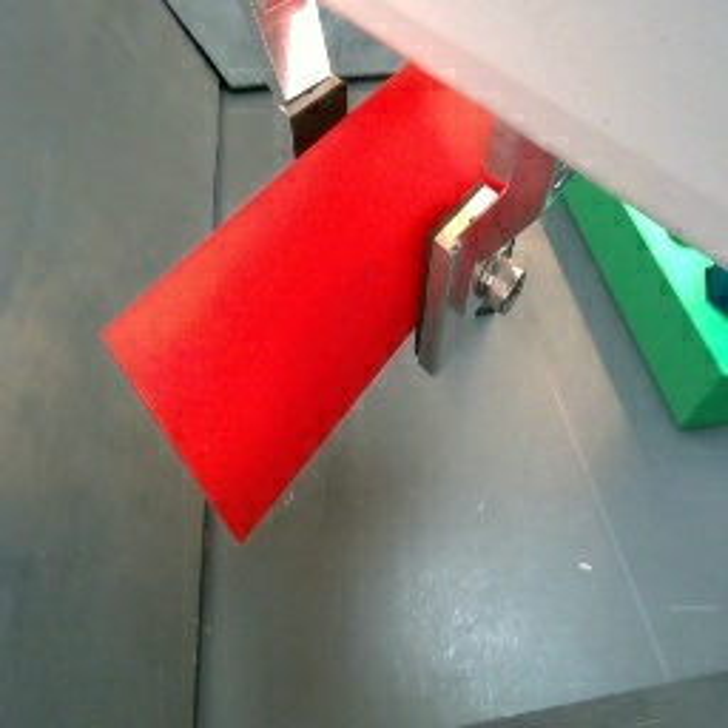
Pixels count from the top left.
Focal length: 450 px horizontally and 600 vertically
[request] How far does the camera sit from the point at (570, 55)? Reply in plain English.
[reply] In this image, the depth of the point at (570, 55) is roughly 5.7 centimetres.
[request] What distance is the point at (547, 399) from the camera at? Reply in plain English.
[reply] Relative to the camera, the point at (547, 399) sits at a depth of 31.9 centimetres.
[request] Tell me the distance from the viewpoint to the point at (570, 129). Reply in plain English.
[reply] From where the picture was taken, the point at (570, 129) is about 6.1 centimetres away.
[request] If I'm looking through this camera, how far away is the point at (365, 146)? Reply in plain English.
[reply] Along the camera's viewing axis, the point at (365, 146) is 13.7 centimetres out.
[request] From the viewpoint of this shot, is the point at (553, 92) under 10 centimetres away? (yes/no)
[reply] Yes
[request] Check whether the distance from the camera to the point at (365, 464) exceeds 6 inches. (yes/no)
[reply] Yes
